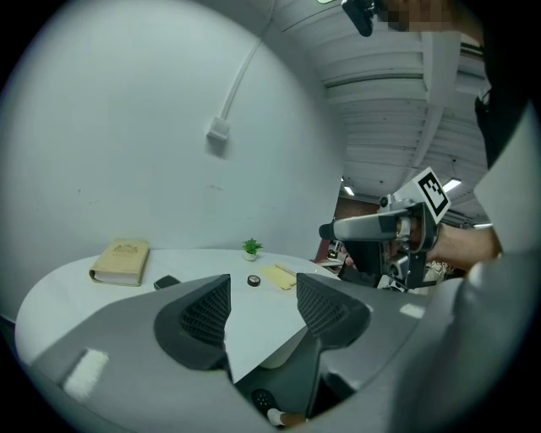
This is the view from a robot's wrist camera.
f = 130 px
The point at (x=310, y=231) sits 1.4 m from the camera.
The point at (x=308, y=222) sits 1.3 m from the camera.
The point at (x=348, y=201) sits 5.4 m from the camera.
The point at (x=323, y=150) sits 1.3 m from the camera.
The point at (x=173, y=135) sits 0.4 m from the camera.
